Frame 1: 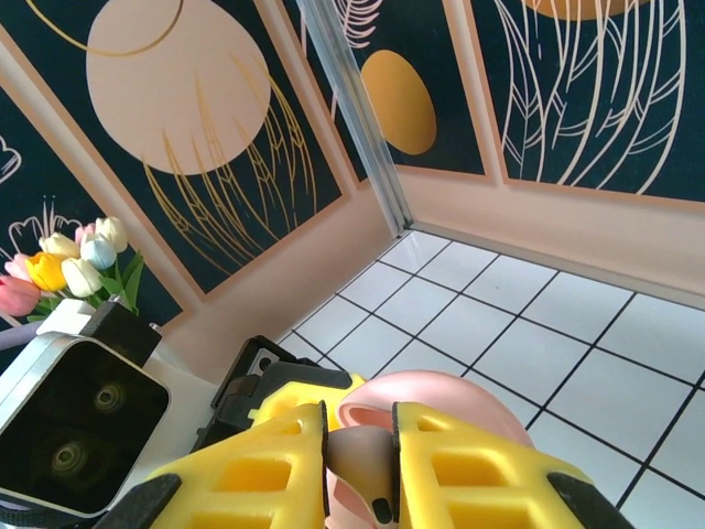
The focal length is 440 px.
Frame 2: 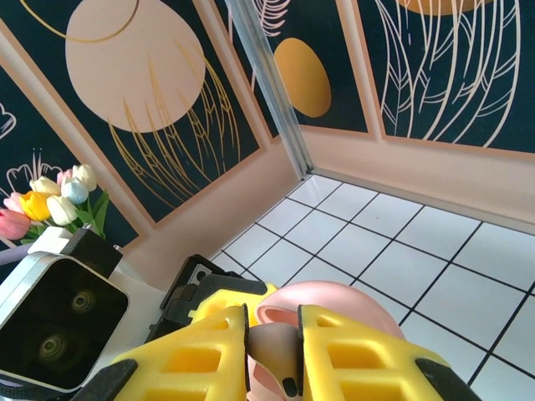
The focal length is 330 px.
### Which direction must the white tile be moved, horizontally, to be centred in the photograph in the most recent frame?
left

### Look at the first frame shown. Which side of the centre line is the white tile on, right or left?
right

